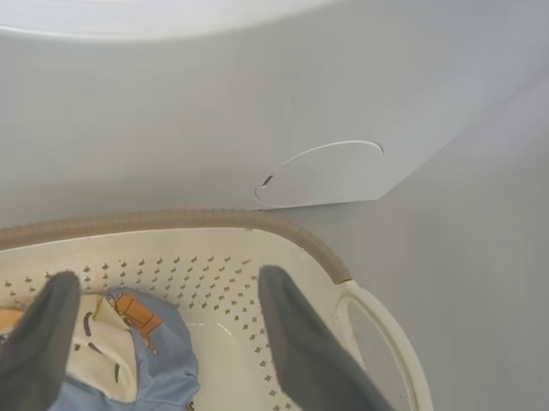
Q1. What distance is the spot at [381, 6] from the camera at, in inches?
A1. It's roughly 9.1 in from the lens.

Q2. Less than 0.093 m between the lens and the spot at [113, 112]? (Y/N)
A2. N

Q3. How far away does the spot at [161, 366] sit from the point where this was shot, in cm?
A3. The depth is 26.6 cm.

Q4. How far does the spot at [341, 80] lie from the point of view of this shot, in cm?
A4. Somewhere near 27.4 cm.

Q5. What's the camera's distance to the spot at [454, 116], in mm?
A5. Looks like 362 mm.

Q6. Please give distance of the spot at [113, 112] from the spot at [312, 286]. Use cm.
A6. About 16.8 cm apart.

